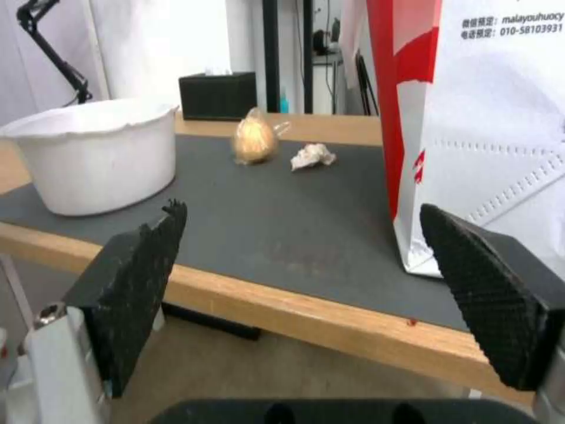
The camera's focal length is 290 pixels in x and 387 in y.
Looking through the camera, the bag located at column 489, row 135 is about 9 inches away.
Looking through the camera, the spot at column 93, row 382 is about 3 inches away.
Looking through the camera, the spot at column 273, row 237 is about 14 inches away.
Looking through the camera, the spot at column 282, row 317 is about 10 inches away.
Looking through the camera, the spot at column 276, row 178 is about 19 inches away.
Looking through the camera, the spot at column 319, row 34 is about 83 inches away.
